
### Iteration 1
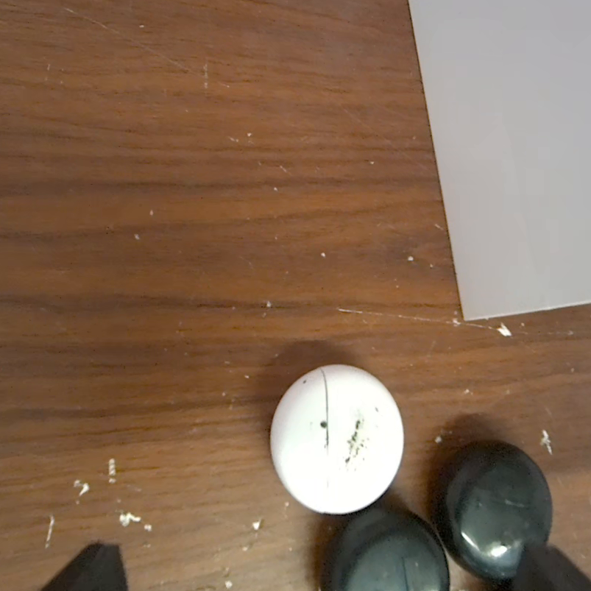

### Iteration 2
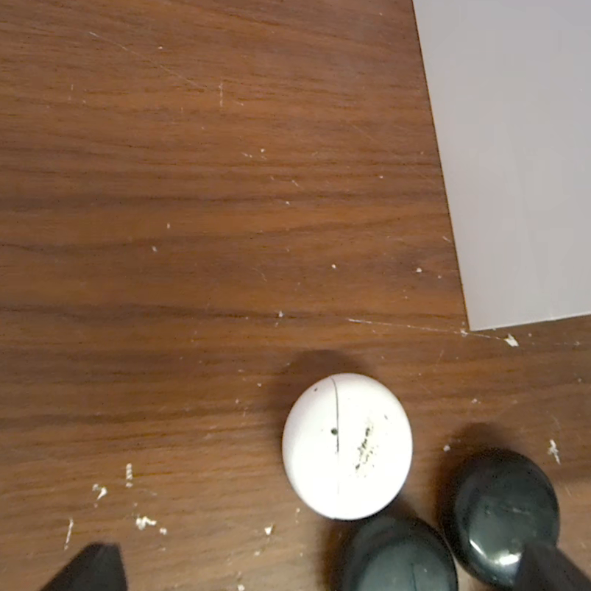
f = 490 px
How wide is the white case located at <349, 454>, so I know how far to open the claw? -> approx. 4.9 cm
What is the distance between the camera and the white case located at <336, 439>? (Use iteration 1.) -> approx. 17.3 cm
